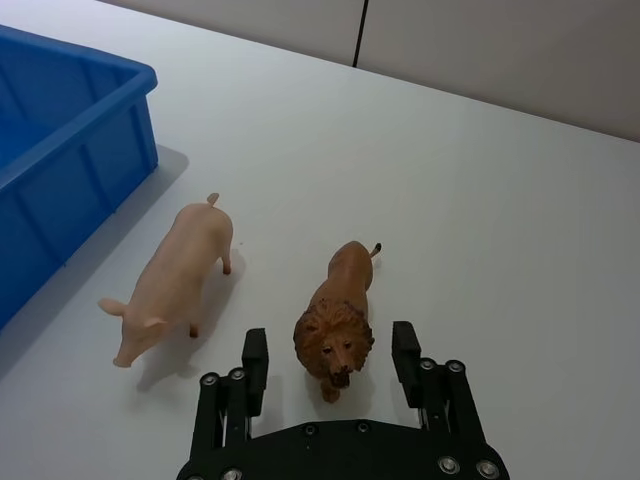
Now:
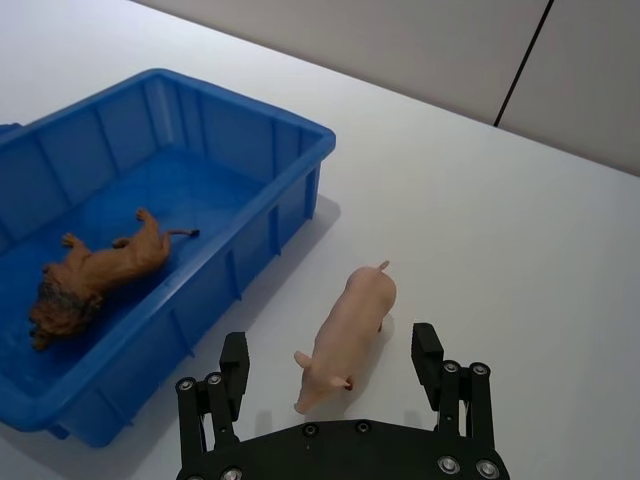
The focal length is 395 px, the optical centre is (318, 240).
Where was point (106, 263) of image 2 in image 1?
out of view
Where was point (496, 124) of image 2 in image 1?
[354, 65]
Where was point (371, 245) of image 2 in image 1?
[222, 191]
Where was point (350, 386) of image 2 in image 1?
[195, 333]
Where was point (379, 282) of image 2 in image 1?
[207, 214]
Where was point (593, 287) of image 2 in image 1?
[445, 202]
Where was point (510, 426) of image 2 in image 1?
hidden
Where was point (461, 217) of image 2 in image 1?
[318, 154]
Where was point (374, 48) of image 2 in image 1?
out of view
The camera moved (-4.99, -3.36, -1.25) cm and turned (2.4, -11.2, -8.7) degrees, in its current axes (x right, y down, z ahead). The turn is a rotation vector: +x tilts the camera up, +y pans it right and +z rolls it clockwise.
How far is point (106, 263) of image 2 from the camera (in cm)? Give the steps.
In image 1: out of view, so can't triangulate
Depth by eye ≈ 23.2 cm
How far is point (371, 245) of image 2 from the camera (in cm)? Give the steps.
In image 1: (222, 191)
Lens distortion: small
Corrected for the turn = (222, 191) rotated by (-2.4, 11.2, 8.7) degrees = (308, 201)
Disparity in x = 308 − 371 = -63 px
Pixels from centre = 308 − 318 = -10 px
Depth = (focal length × move right − pixels from centre × move ahead) / disparity = (395 × (-4.99) − (-10) × (-1.25)) / (-63) = (-1971.05 − 12.5) / (-63) = -1983.55 / (-63) = 31.5 cm
